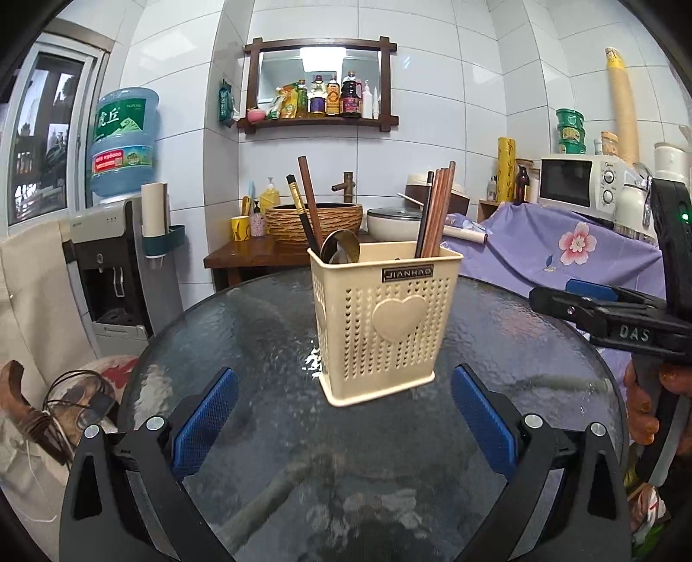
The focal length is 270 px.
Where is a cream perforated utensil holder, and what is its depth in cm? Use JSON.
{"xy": [381, 320], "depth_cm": 23.5}
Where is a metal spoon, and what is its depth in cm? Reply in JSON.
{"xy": [342, 249], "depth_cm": 25.5}
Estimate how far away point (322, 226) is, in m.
0.879
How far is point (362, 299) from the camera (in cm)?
22.1
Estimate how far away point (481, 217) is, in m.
1.304
